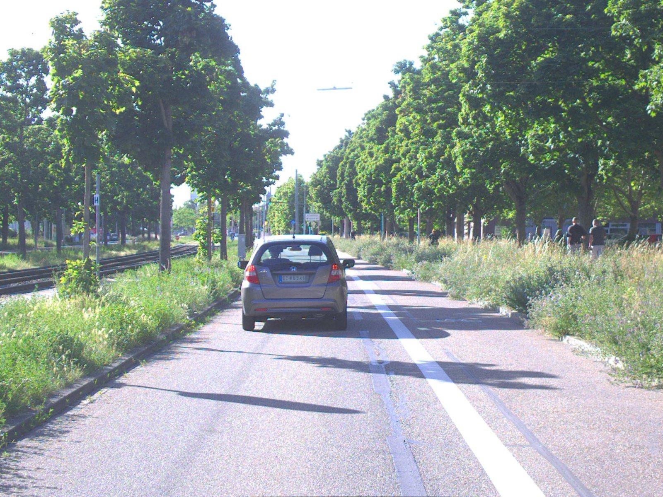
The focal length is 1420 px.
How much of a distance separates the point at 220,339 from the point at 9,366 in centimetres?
910

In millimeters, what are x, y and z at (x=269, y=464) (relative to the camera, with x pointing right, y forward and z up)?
(-411, 9383, -1419)

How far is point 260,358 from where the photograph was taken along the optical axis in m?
17.4

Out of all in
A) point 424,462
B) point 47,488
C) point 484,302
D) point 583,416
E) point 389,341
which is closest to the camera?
point 47,488

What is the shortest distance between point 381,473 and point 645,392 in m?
5.28

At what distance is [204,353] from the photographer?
1815 centimetres

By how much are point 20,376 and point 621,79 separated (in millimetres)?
35690

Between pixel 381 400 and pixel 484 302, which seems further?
pixel 484 302

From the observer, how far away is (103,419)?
11626mm

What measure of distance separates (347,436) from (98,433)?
1909mm

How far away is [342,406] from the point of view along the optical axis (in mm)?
12613

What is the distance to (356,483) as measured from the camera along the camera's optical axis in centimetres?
871

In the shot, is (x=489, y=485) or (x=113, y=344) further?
(x=113, y=344)

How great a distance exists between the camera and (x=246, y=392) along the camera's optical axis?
13631 mm

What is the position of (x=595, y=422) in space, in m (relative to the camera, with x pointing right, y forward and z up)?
(2.13, 11.42, -1.39)

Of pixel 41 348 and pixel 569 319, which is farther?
pixel 569 319

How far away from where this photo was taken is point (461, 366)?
53.5 feet

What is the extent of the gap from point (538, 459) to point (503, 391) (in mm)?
4094

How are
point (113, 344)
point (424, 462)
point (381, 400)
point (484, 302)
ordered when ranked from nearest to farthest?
1. point (424, 462)
2. point (381, 400)
3. point (113, 344)
4. point (484, 302)

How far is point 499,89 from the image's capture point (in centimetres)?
4388

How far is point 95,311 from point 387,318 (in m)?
7.50

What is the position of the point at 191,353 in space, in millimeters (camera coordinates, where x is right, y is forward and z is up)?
(-1779, 18098, -1334)

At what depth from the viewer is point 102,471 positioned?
9.07 meters
